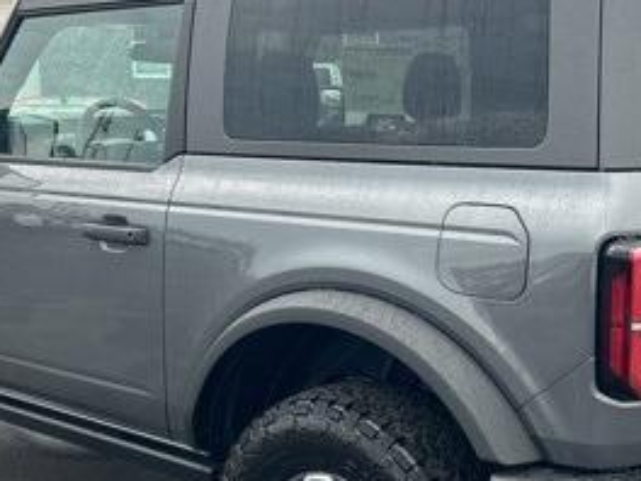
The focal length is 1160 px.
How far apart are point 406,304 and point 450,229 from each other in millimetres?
205

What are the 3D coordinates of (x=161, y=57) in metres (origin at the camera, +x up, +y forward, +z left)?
(0.54, 3.44, 0.47)

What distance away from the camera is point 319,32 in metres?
3.05

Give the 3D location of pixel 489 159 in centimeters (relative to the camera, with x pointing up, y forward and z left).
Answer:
(18, 263, -38)

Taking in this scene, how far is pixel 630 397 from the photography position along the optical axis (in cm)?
244

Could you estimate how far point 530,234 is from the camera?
2.47 meters

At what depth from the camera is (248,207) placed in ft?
9.95

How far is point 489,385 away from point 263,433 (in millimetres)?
649

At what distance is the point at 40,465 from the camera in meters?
4.89

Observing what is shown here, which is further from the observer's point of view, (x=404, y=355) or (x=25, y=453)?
(x=25, y=453)

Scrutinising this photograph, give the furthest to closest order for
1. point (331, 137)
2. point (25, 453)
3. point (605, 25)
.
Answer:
point (25, 453) → point (331, 137) → point (605, 25)

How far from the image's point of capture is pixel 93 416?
3.64 meters

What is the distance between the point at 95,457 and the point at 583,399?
2996 mm

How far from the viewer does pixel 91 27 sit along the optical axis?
3716 millimetres

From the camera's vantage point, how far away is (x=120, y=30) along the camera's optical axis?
3.60 meters

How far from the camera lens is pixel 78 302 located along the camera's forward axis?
3.53 m

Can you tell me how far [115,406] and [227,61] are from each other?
3.60 feet

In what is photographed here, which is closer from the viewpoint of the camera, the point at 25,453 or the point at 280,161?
the point at 280,161

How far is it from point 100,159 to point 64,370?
672mm

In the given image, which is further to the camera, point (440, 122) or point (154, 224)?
point (154, 224)

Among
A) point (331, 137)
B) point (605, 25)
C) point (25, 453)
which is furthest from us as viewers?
point (25, 453)

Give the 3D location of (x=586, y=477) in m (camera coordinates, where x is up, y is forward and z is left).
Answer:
(-0.51, 2.50, -0.58)

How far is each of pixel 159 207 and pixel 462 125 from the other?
97 centimetres
